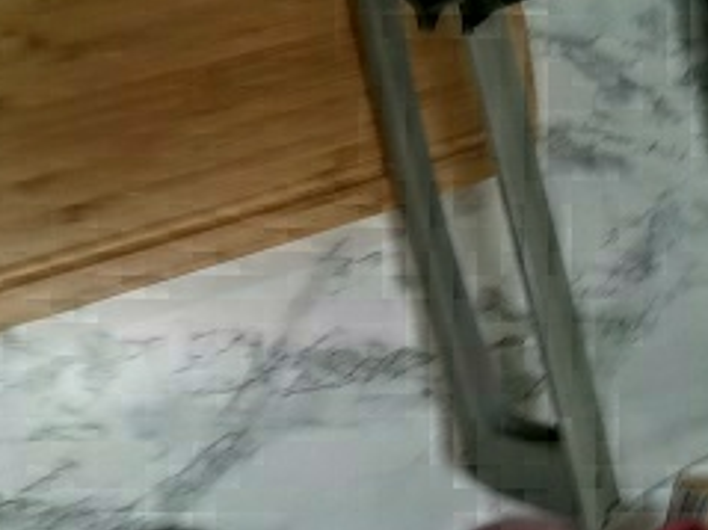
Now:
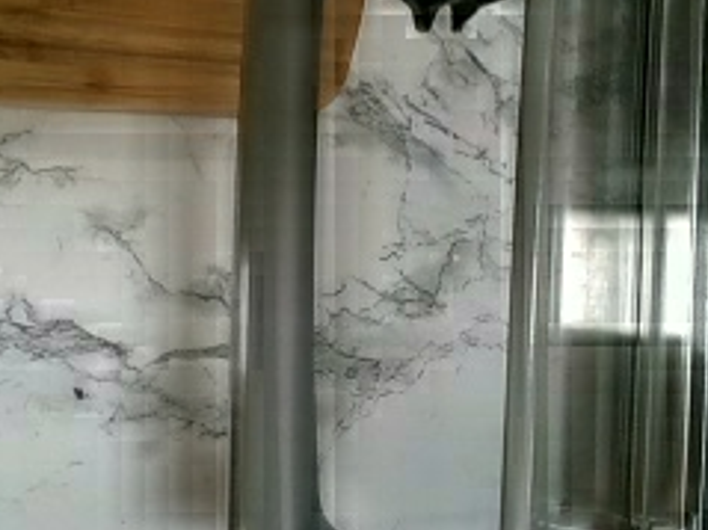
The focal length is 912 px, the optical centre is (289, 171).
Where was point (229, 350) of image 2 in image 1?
[515, 339]
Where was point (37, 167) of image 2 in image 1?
[358, 258]
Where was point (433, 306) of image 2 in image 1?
[650, 268]
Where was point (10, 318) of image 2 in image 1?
[372, 355]
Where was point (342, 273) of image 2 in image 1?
[577, 265]
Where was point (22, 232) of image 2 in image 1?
[363, 301]
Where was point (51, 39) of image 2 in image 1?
[348, 181]
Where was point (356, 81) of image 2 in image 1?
[546, 128]
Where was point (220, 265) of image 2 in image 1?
[491, 284]
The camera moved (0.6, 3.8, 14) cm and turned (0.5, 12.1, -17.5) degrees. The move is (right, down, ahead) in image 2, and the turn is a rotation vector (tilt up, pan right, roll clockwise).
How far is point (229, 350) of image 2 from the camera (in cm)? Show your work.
Match in image 1: (515, 339)
Lens distortion: small
With the camera's turn undone = (515, 339) rotated by (-0.5, -12.1, 17.5) degrees = (261, 373)
Disparity in x = 261 - 229 = 32 px
Pixels from centre = 261 - 289 = -28 px
Depth = (focal length * move right - pixels from centre * move ahead) / disparity = (912 * 0.6 - (-28) * 14) / 32 = (547.2 - (-392)) / 32 = 939.2 / 32 = 29.4 cm
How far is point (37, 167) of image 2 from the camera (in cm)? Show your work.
Match in image 1: (358, 258)
Lens distortion: small
With the camera's turn undone = (358, 258) rotated by (-0.5, -12.1, 17.5) degrees = (136, 254)
Disparity in x = 136 - 37 = 99 px
Pixels from centre = 136 - 289 = -153 px
Depth = (focal length * move right - pixels from centre * move ahead) / disparity = (912 * 0.6 - (-153) * 14) / 99 = (547.2 - (-2142)) / 99 = 2689.2 / 99 = 27.2 cm
